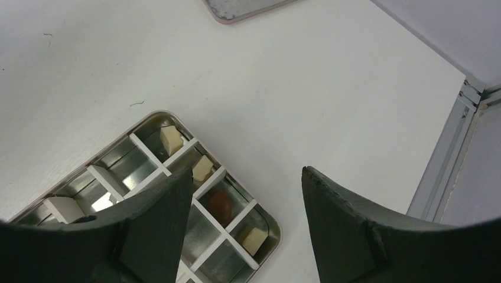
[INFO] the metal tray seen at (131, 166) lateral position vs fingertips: 13.0 centimetres left.
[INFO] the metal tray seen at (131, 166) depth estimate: 28.4 centimetres.
